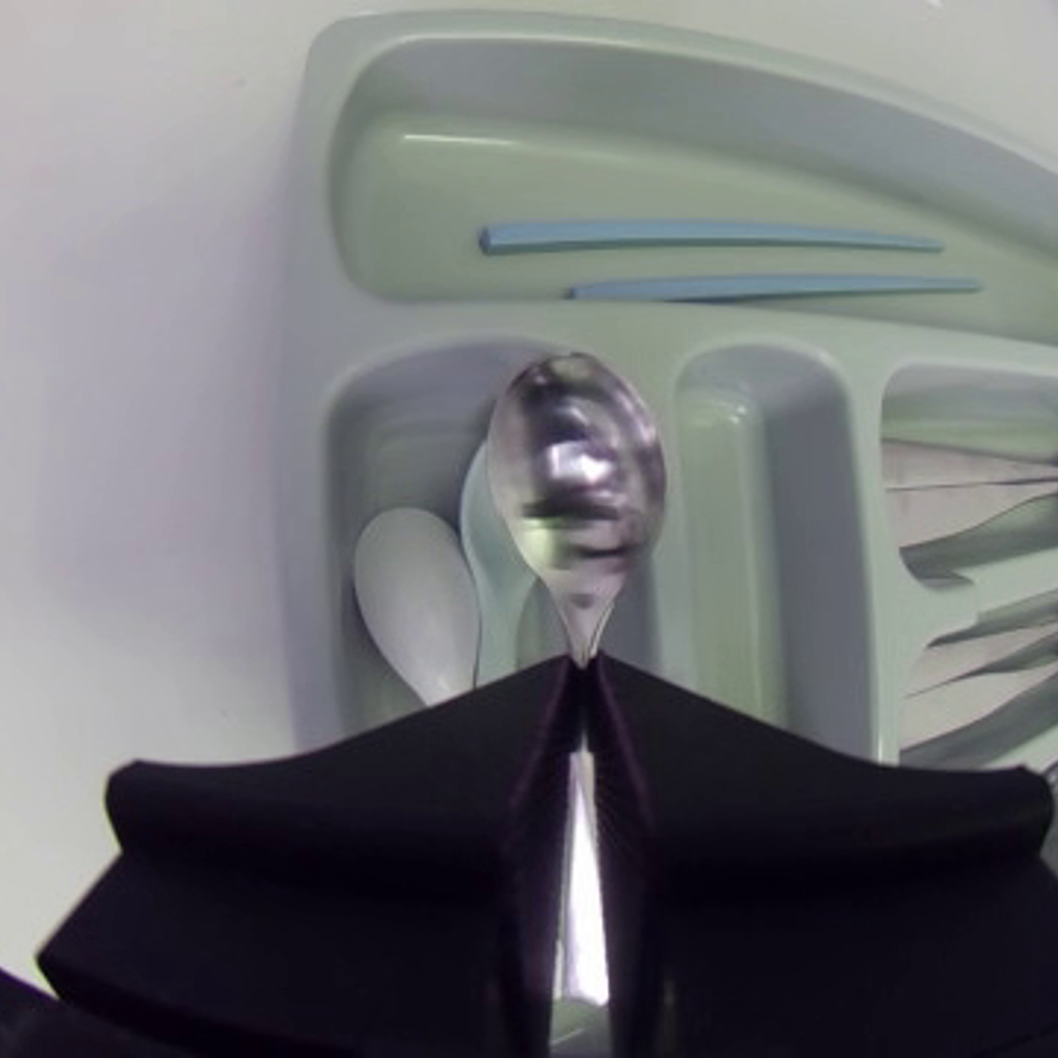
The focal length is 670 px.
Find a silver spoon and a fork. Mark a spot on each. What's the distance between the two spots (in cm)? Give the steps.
Silver spoon: pixel (574, 451), depth ≈ 10.6 cm
Fork: pixel (953, 695), depth ≈ 19.2 cm
Offset across the image ≈ 14.4 cm
Depth offset = 19.2 - 10.6 = 8.6 cm
Total distance = sqrt(offset across the image^2 + depth offset^2) = sqrt(14.4^2 + 8.6^2) = 16.8 cm
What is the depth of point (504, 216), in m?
0.16
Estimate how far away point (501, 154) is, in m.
0.16
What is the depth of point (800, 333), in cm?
13.6
